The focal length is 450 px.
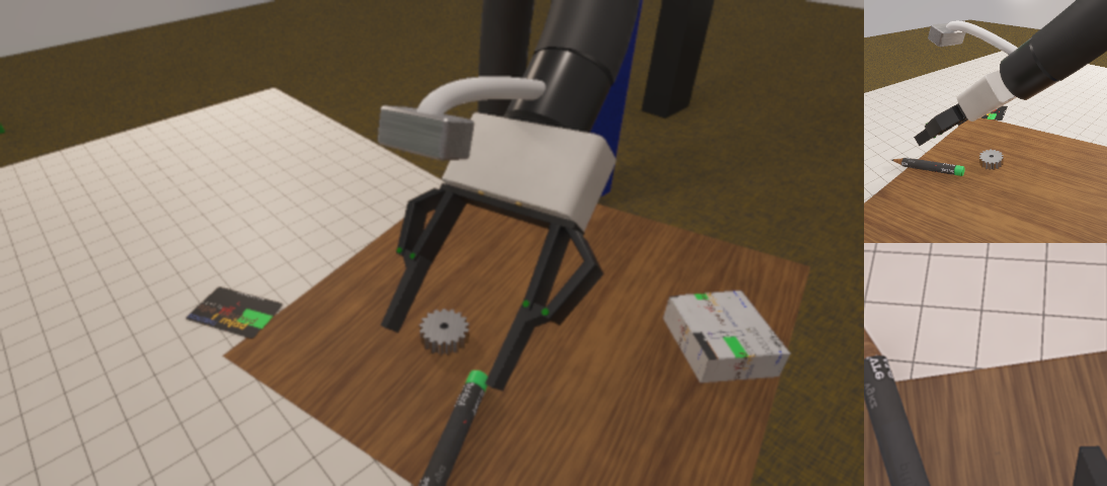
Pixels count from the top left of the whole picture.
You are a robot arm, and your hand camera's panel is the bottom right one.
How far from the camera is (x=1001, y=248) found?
0.27 m

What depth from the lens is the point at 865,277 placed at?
26.0 centimetres

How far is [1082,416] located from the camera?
23.5 cm

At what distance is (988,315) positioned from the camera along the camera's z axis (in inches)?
9.94

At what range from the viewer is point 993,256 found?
0.867 feet

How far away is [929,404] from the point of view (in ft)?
0.77
